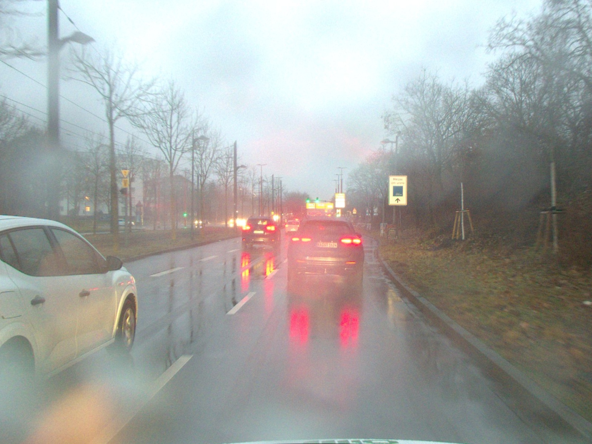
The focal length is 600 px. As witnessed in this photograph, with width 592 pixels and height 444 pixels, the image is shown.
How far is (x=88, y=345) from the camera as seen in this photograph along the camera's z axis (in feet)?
17.5

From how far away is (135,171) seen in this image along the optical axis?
28.3 m

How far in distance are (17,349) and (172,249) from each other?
25007 millimetres

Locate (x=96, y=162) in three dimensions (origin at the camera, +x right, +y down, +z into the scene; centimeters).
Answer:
(-913, -260, 2770)

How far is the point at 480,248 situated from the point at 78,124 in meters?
18.3

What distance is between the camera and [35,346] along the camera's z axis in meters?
4.43

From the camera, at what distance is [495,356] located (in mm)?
6531

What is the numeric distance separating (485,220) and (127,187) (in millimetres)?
16470

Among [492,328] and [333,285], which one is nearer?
[492,328]

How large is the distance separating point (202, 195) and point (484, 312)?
33.6m

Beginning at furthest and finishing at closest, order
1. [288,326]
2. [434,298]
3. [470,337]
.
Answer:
[288,326] → [434,298] → [470,337]

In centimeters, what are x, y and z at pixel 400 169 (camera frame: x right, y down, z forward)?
(631, -304, 3595)

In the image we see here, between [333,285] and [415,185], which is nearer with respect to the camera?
[333,285]

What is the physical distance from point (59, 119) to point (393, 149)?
22.9 meters

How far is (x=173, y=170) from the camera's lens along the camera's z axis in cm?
2861

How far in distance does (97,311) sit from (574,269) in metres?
9.87

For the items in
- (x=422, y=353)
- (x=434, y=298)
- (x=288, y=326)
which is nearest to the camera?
(x=434, y=298)

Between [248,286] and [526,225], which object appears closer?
[248,286]

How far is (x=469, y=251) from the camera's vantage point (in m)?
20.1

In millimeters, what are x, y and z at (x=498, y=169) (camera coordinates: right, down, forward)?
(10322, -2544, 29966)

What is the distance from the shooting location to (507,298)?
35.9ft

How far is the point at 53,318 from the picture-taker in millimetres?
4723

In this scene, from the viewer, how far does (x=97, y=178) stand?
2782 centimetres
